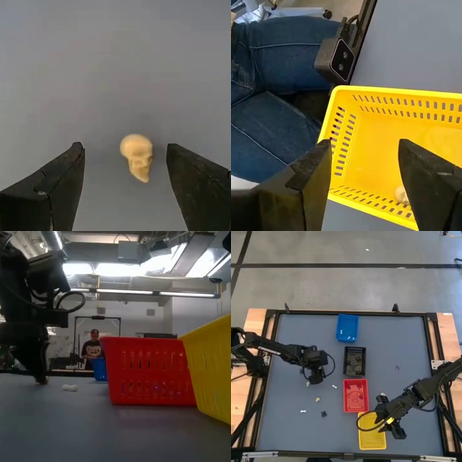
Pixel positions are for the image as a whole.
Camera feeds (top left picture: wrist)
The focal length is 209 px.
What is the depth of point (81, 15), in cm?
12.3
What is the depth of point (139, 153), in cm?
10.3
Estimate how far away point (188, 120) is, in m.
0.115
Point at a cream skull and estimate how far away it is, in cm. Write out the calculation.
Location: (137, 156)
Opposite edges: (136, 133), (136, 178)
Apparent size = 178 - 133 = 45 px
Actual size ~ 2.3 cm
Depth = focal length * actual size / apparent size = 209 * 2.3 / 45 = 10.7 cm
